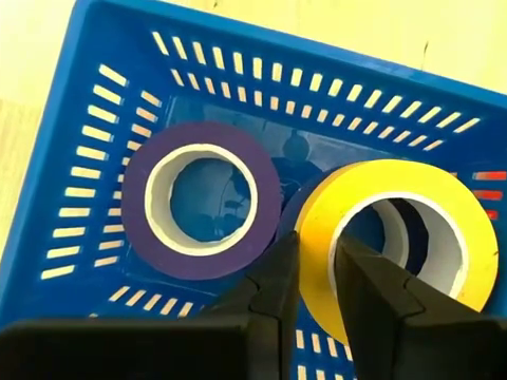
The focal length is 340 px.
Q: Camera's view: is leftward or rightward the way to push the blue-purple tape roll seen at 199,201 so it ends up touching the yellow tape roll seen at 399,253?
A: Rightward
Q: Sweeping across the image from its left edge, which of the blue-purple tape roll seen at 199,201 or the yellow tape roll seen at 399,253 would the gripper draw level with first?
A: The blue-purple tape roll
